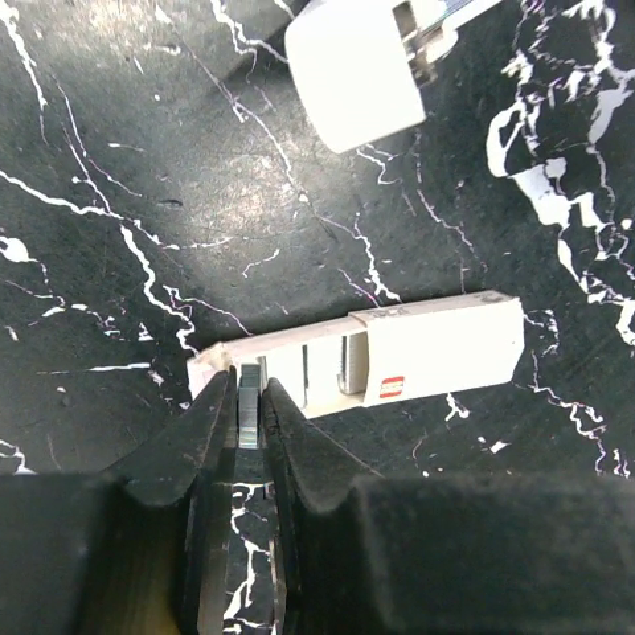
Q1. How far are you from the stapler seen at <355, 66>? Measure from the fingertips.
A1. 95 mm

